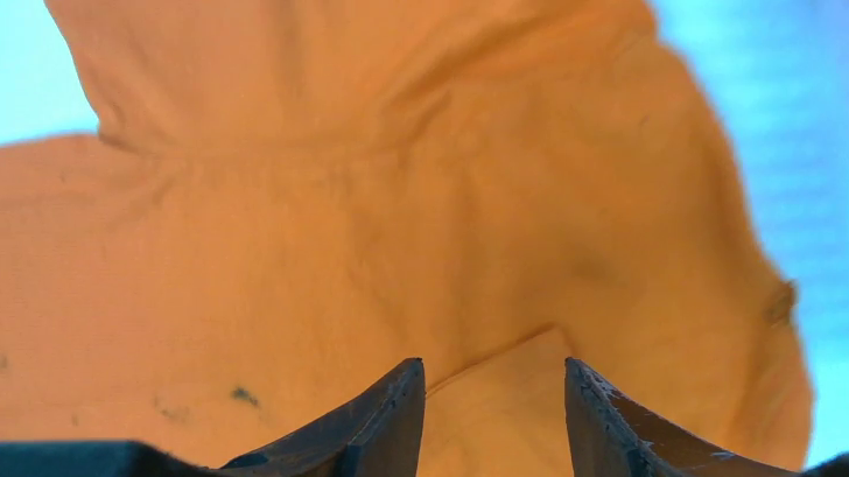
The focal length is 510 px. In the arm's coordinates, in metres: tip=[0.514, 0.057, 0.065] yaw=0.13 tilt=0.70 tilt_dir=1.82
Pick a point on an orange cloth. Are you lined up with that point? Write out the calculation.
Orange cloth: at (386, 180)
Spot straight below the gripper: (505, 342)
Error right in the picture ~ -0.044 m
Error up in the picture ~ 0.060 m
Picture right, in the arm's axes = (cos(yaw), sin(yaw)) = (cos(0.13), sin(0.13)) = (0.992, 0.130)
Picture up, in the arm's axes = (-sin(yaw), cos(yaw)) = (-0.130, 0.992)
Move = error right * picture right + error up * picture up = -0.044 * (0.992, 0.130) + 0.060 * (-0.130, 0.992) = (-0.051, 0.054) m
Target = tip + move = (0.514, 0.057) + (-0.051, 0.054) = (0.463, 0.111) m
Length of the move = sqrt((-0.051)**2 + 0.054**2) = 0.074 m
Lined up (within 0.02 m)? 0.074 >= 0.02, so no
